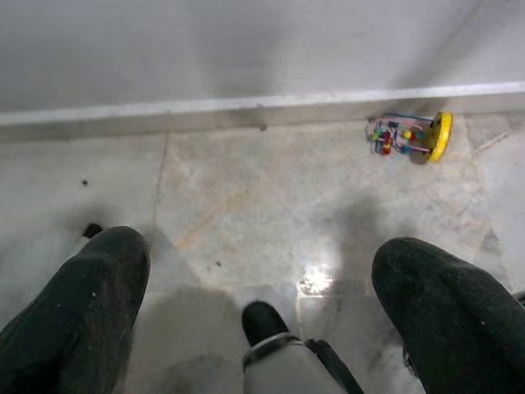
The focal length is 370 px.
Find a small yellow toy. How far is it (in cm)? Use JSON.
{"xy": [408, 134], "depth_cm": 67.3}
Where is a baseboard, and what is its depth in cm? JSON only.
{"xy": [483, 98], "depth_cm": 62.8}
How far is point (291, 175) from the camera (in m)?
0.677
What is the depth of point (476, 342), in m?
0.063
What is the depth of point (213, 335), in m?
0.646
